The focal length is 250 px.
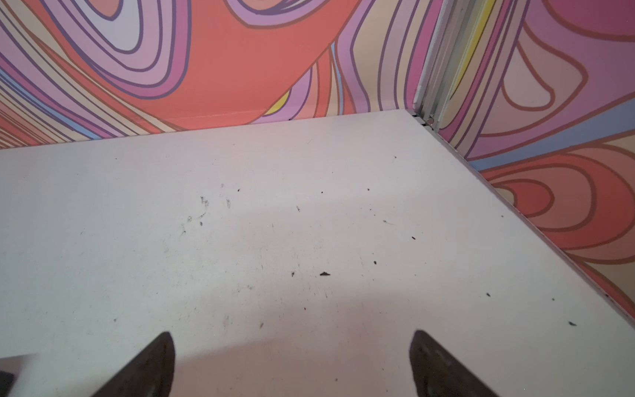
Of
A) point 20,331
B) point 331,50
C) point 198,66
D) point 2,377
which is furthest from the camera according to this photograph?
point 331,50

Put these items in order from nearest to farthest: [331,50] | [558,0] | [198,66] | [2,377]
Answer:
1. [2,377]
2. [558,0]
3. [198,66]
4. [331,50]

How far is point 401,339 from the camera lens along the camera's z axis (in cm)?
17.2

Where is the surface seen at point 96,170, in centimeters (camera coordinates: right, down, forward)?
(-27.9, -3.3, 28.4)

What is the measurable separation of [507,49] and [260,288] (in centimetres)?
38.1

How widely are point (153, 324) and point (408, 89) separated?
46.1 cm

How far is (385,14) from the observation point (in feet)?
1.197

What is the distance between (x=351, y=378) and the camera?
15.4 cm

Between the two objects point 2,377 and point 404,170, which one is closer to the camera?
point 2,377

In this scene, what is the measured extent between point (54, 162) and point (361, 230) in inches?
15.61

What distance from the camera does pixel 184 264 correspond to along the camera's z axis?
20.0 cm

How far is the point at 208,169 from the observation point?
0.294 metres

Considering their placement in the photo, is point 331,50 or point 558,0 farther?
point 331,50

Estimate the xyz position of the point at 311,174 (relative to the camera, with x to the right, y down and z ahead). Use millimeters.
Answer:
(-9, -26, 294)

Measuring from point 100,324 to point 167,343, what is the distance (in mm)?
134

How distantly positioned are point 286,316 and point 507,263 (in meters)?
0.184

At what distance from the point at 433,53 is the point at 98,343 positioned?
510mm

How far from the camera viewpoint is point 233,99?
383 mm

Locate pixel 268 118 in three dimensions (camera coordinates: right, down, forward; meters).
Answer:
(-0.084, -0.125, 0.412)

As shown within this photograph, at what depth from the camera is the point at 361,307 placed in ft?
0.607

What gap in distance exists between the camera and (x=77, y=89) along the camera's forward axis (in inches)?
12.75

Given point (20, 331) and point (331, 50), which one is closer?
point (20, 331)

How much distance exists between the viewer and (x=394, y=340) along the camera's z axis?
171mm
